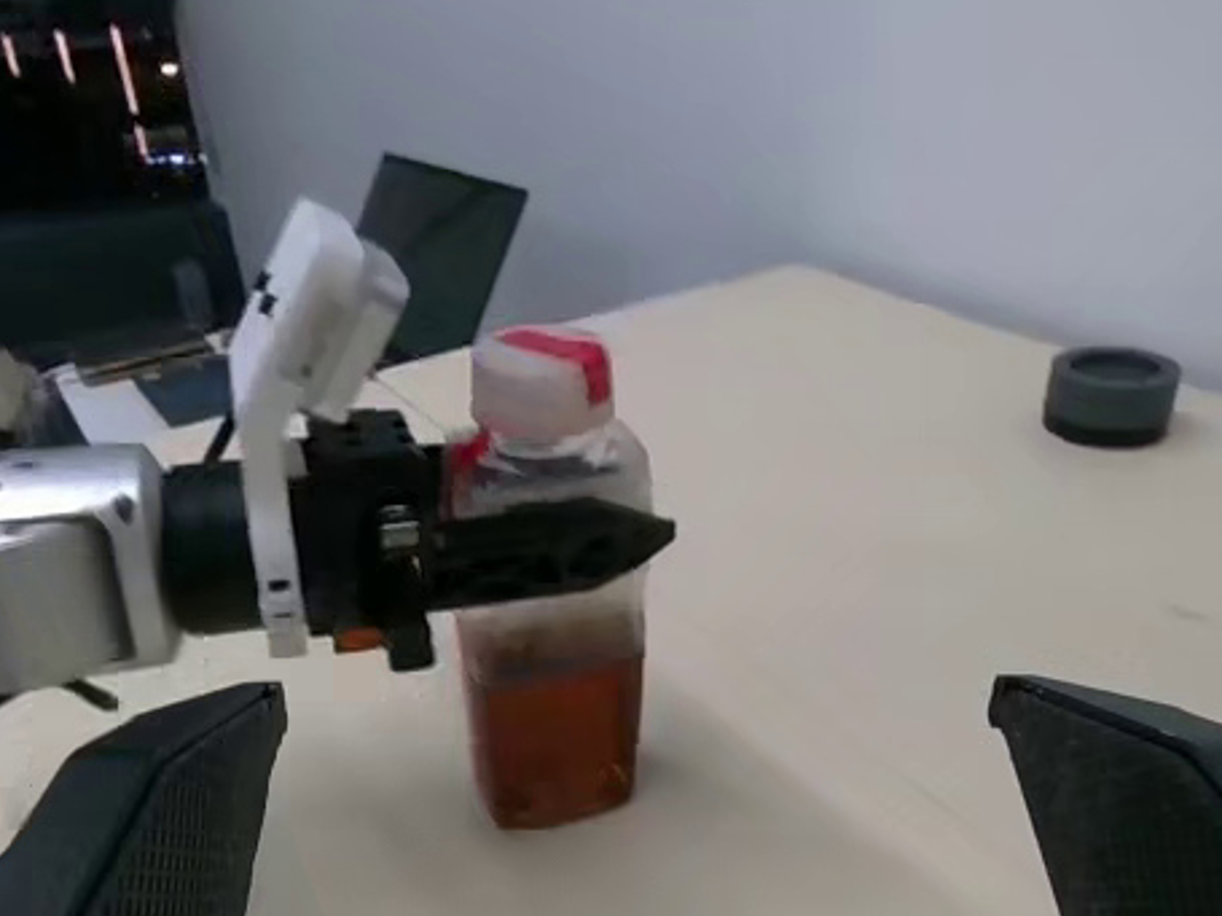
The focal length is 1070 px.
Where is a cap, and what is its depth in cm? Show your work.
Position in the image: (538, 380)
Endpoints: (474, 384), (611, 384)
Apparent span = 611 - 474 = 137 px
True span ~ 3.7 cm
Distance = focal length * true span / apparent span = 1070 * 3.7 / 137 = 28.9 cm
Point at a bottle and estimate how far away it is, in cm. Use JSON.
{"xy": [557, 662], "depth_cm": 32.3}
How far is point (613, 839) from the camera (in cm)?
36.3
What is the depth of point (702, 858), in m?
0.354
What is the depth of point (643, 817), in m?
0.370
